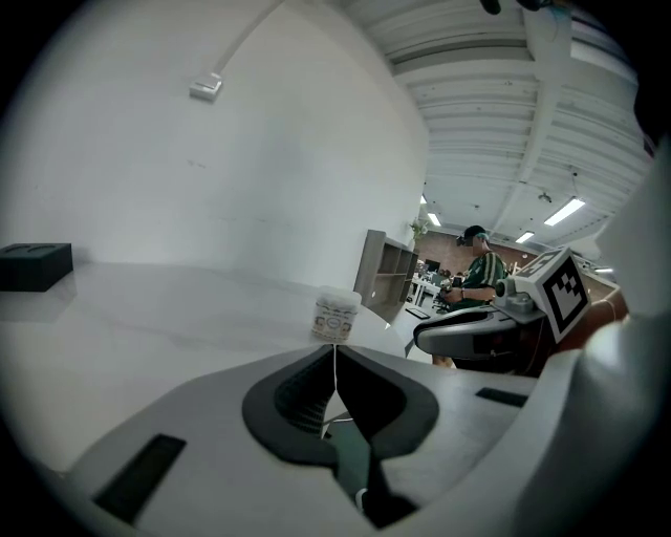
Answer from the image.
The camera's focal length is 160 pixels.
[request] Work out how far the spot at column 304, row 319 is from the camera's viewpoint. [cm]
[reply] About 30.9 cm
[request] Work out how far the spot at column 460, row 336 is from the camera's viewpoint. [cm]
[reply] About 11.0 cm
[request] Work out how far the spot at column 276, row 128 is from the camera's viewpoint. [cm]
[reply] About 45.1 cm
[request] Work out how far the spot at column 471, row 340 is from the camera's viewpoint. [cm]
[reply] About 10.5 cm
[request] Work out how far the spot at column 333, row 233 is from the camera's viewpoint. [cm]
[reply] About 81.2 cm
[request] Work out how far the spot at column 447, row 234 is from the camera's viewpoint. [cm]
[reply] About 439.0 cm
